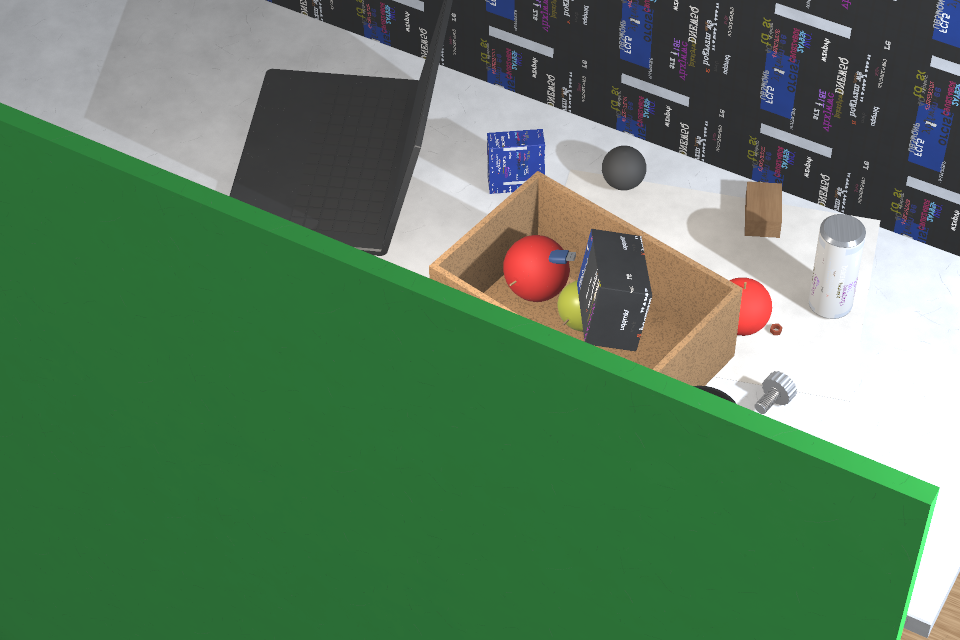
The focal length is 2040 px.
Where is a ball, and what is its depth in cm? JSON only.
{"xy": [624, 168], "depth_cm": 256.0}
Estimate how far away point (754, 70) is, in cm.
287.6
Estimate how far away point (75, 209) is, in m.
2.00
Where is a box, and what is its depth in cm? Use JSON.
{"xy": [514, 158], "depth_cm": 255.7}
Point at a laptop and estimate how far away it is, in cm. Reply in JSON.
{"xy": [338, 148], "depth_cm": 264.4}
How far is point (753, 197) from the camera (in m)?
2.55
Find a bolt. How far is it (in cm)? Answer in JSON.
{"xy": [776, 391], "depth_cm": 235.1}
